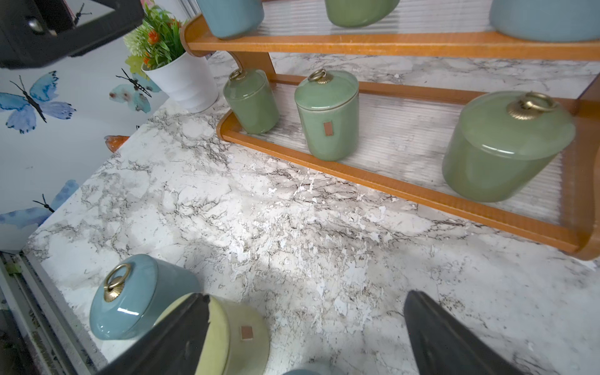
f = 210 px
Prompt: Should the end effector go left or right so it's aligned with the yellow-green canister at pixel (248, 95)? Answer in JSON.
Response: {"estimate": "left"}

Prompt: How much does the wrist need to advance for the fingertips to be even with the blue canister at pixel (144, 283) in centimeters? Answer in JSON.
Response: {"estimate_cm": 8.2}

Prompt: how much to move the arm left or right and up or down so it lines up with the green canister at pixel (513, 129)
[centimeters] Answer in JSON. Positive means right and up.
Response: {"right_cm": 17.2, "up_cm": 5.0}

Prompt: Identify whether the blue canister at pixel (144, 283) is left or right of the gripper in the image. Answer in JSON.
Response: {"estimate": "left"}

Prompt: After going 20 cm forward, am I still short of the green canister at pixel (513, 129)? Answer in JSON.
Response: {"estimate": false}

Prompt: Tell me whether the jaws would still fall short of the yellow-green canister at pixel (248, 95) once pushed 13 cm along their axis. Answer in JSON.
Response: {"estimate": true}

